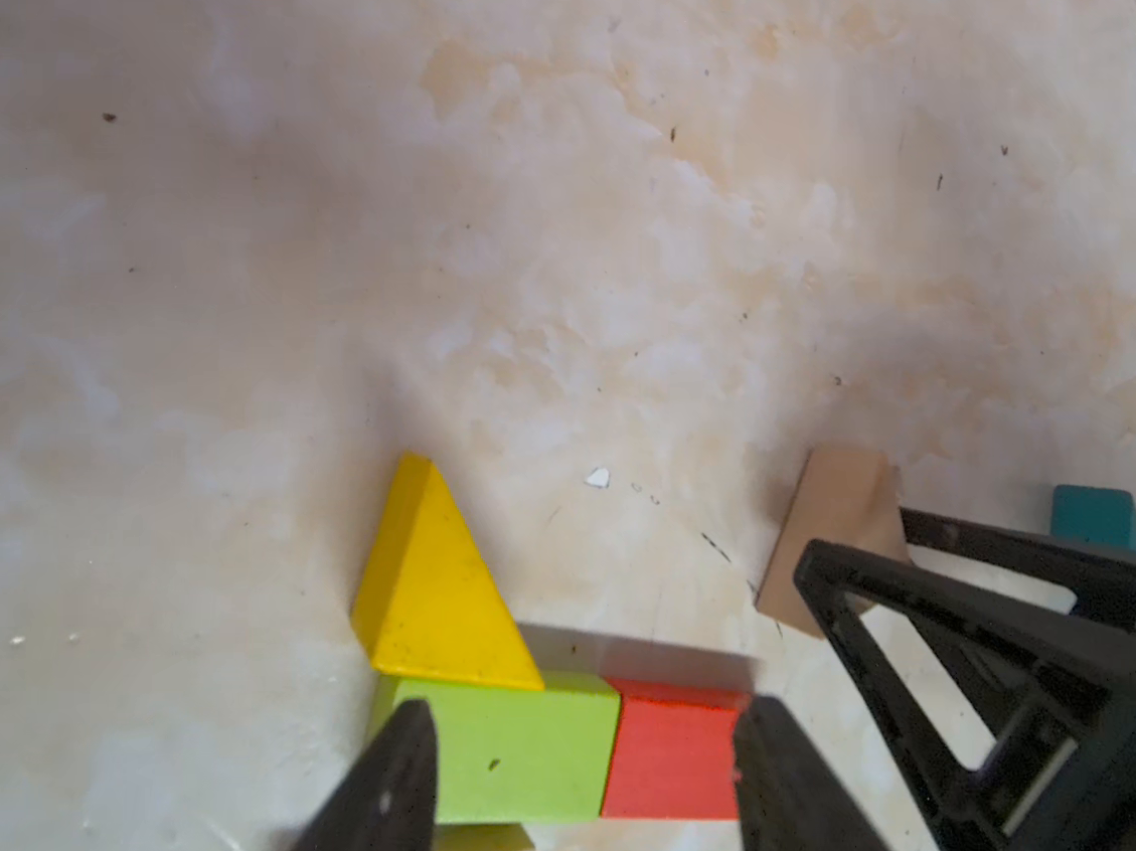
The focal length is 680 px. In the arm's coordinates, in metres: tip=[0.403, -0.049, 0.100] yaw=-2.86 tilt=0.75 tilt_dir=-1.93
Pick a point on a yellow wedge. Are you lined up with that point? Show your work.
Yellow wedge: pixel (444, 585)
Where the gripper would land if lowered straight down: (456, 633)
Offset right in the image ≈ -0.003 m
Offset up in the image ≈ 0.009 m
Image right, in the arm's axes = (cos(yaw), sin(yaw)) = (cos(-2.86), sin(-2.86)) = (-0.961, -0.278)
Image up, in the arm's axes = (-sin(yaw), cos(yaw)) = (0.278, -0.961)
Move = offset right × image right + offset up × image up = -0.003 × (-0.961, -0.278) + 0.009 × (0.278, -0.961) = (0.005, -0.008) m
Goal = tip + move = (0.403, -0.049) + (0.005, -0.008) = (0.408, -0.057) m
Length of the move = √(0.005² + (-0.008)²) = 0.009 m
Lined up (within 0.02 m)? 0.009 < 0.02, so yes
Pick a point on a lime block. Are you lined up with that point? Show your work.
Lime block: pixel (516, 748)
Where the gripper would land if lowered straight down: (456, 633)
Offset right in the image ≈ 0.021 m
Offset up in the image ≈ -0.032 m
Image right, in the arm's axes = (cos(yaw), sin(yaw)) = (cos(-2.86), sin(-2.86)) = (-0.961, -0.278)
Image up, in the arm's axes = (-sin(yaw), cos(yaw)) = (0.278, -0.961)
Move = offset right × image right + offset up × image up = 0.021 × (-0.961, -0.278) + (-0.032) × (0.278, -0.961) = (-0.029, 0.025) m
Goal = tip + move = (0.403, -0.049) + (-0.029, 0.025) = (0.374, -0.024) m
Length of the move = √((-0.029)² + 0.025²) = 0.038 m
Lined up (within 0.02 m)? 0.038 ≥ 0.02, so no
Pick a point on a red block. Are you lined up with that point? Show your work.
Red block: pixel (670, 757)
Where the gripper would land if lowered straight down: (456, 633)
Offset right in the image ≈ 0.066 m
Offset up in the image ≈ -0.043 m
Image right, in the arm's axes = (cos(yaw), sin(yaw)) = (cos(-2.86), sin(-2.86)) = (-0.961, -0.278)
Image up, in the arm's axes = (-sin(yaw), cos(yaw)) = (0.278, -0.961)
Move = offset right × image right + offset up × image up = 0.066 × (-0.961, -0.278) + (-0.043) × (0.278, -0.961) = (-0.075, 0.023) m
Goal = tip + move = (0.403, -0.049) + (-0.075, 0.023) = (0.328, -0.026) m
Length of the move = √((-0.075)² + 0.023²) = 0.078 m
Lined up (within 0.02 m)? 0.078 ≥ 0.02, so no
